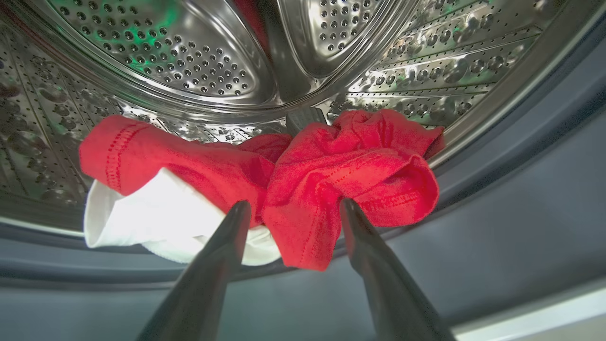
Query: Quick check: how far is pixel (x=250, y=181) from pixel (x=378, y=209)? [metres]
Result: Approx. 0.069 m
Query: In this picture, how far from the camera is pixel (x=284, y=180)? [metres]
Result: Approx. 0.118 m
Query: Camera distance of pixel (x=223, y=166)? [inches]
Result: Approx. 4.6 in
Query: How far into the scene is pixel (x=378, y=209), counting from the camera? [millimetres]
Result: Approx. 124 mm
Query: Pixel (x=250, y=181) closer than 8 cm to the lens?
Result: No
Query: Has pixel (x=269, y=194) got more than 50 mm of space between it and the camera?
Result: Yes
